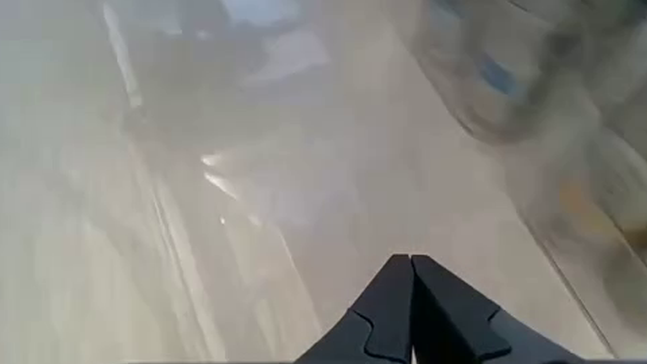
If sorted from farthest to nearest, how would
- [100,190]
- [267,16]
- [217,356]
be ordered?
1. [267,16]
2. [100,190]
3. [217,356]

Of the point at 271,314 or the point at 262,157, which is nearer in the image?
the point at 271,314

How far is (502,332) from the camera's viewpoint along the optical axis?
63 millimetres

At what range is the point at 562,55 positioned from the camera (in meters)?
0.20

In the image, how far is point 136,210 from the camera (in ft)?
0.85

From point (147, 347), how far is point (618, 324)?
0.816 ft

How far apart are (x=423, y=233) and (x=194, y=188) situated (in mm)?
136

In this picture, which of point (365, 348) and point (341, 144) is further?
point (341, 144)

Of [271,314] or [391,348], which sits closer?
[391,348]

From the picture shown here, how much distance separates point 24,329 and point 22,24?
214 mm

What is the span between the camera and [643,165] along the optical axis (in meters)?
0.17

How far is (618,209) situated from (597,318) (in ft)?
0.23

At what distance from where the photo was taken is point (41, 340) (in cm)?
22.8

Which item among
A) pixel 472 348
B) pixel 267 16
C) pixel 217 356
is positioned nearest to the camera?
pixel 472 348

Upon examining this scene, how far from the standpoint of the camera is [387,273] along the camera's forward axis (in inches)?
3.58

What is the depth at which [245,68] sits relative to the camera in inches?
12.11

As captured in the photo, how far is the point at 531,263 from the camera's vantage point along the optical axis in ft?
0.78

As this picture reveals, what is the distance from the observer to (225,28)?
1.067ft

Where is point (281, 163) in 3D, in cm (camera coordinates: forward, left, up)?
(27.2, 2.5, 1.1)

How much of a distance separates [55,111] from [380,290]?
0.929ft

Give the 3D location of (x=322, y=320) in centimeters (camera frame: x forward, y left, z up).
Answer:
(22.8, 0.0, -7.2)

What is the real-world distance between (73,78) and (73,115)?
0.03m

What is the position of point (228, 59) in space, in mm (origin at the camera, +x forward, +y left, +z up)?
(311, 64, 83)
